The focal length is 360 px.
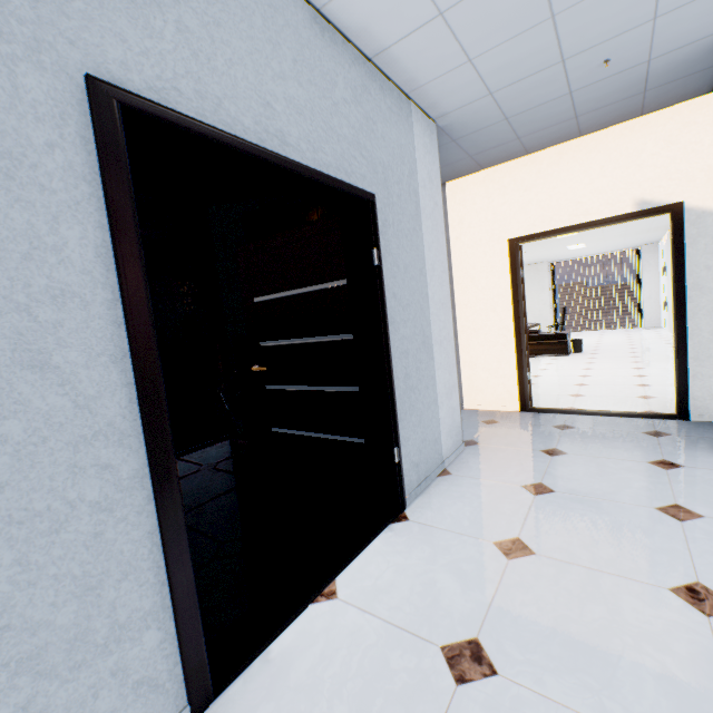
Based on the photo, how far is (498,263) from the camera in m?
4.40

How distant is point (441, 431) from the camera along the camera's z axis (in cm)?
307

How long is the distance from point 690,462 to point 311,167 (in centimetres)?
338

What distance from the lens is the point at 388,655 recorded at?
140 cm

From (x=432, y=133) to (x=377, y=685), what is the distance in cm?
371

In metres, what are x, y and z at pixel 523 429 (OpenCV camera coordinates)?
(1.78, 0.78, 3.82)

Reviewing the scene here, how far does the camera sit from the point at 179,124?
1.27 meters

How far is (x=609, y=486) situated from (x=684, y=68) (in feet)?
10.7

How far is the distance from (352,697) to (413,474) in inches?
58.3

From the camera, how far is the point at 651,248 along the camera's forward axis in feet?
41.3

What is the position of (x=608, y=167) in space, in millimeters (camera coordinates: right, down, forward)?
(2591, -1939, 3660)

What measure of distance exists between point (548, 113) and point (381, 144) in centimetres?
190

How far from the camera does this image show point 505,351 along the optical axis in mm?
4496

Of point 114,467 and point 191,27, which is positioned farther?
point 191,27

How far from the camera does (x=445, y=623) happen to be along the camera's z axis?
60.0 inches

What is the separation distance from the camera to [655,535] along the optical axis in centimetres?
193

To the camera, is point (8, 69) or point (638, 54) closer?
point (8, 69)

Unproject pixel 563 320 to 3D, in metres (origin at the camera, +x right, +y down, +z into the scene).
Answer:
(5.65, -0.99, 9.74)

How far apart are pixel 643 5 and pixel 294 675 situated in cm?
392

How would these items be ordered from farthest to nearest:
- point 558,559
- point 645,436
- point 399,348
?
point 645,436
point 399,348
point 558,559

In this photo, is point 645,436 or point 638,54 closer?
point 638,54

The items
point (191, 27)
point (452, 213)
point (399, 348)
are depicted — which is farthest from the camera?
point (452, 213)

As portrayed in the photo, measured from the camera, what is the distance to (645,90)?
3.03m
